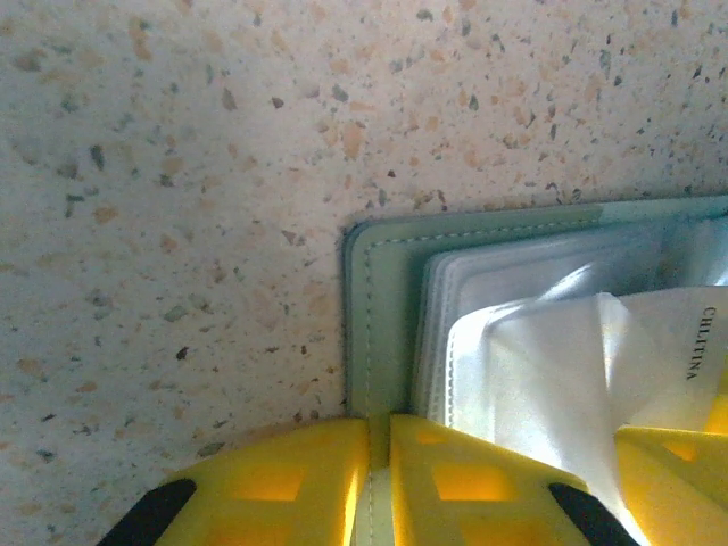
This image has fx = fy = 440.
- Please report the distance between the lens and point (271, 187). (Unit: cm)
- 7.0 centimetres.
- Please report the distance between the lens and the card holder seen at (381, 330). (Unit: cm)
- 8.4 centimetres.
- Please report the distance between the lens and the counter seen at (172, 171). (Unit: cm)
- 6.3 centimetres.
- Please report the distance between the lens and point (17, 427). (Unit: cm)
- 6.5 centimetres.
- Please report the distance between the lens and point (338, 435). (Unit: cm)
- 7.8 centimetres.
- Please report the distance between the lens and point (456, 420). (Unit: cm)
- 9.1 centimetres.
